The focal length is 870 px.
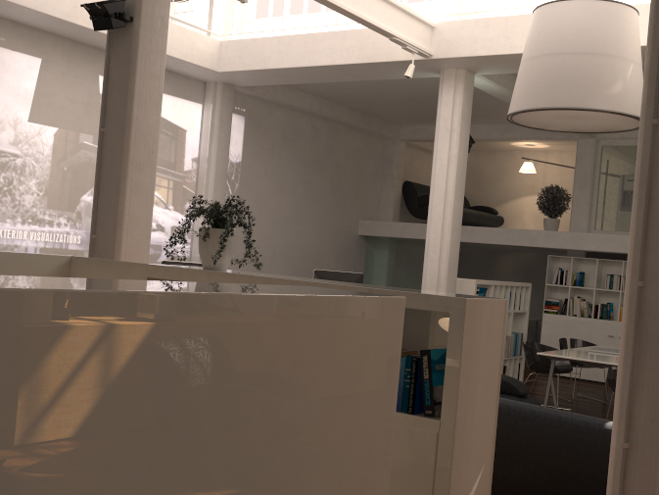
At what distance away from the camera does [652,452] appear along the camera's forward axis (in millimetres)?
4975

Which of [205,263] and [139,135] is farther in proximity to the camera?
[139,135]

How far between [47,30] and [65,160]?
190 cm

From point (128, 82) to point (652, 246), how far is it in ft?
15.4

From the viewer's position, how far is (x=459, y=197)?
13.0 metres

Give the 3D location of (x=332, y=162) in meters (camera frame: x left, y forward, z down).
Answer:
(-0.07, 19.21, -1.88)

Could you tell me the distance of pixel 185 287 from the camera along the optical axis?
2.99 meters

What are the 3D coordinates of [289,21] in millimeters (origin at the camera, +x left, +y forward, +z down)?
(697, 15218, -3935)

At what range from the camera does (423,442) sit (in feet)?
14.7

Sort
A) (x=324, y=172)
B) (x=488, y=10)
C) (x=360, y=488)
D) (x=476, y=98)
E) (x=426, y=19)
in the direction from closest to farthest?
(x=360, y=488) → (x=426, y=19) → (x=488, y=10) → (x=476, y=98) → (x=324, y=172)

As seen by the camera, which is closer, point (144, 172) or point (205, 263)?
point (205, 263)

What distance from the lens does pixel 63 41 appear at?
13.2 metres

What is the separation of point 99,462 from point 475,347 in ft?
8.20

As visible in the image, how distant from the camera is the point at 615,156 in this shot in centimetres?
1804

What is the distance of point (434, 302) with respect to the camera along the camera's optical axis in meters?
4.50

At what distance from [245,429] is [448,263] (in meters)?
10.1

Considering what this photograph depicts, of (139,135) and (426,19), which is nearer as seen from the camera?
(139,135)

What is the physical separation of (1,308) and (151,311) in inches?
20.1

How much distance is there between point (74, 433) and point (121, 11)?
589 centimetres

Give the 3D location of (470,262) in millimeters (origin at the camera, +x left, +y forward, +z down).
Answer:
(-3885, 23870, 407)

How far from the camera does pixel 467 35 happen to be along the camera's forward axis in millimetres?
12044

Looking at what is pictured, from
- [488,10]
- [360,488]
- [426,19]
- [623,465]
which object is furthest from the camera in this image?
[488,10]

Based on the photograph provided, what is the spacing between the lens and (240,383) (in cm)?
297
